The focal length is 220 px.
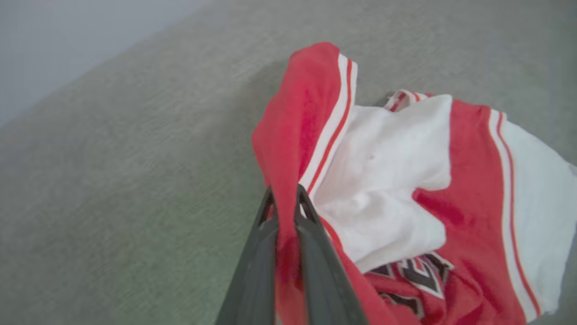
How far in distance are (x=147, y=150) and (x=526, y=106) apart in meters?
0.385

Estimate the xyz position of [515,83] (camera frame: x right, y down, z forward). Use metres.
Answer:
(0.263, -0.084, 0.240)

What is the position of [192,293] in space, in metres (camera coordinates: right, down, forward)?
(-0.065, 0.095, 0.153)

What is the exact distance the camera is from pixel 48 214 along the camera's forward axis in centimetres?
15.3

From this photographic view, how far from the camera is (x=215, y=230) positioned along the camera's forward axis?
16.4 cm

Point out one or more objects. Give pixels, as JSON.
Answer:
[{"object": "garment", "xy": [469, 189]}]

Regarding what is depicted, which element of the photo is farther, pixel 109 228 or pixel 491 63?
pixel 491 63

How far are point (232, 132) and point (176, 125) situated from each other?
1.74 inches

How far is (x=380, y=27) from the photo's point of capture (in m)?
0.233

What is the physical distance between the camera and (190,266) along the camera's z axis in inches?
6.16

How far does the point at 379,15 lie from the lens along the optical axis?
239mm

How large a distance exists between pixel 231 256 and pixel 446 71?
27.1 centimetres

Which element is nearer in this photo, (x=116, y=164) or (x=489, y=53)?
(x=116, y=164)

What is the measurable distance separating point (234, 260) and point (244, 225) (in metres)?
0.025

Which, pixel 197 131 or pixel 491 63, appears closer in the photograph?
pixel 197 131

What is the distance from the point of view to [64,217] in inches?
6.08

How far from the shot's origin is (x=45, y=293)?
0.466 feet

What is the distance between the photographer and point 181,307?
0.150 metres
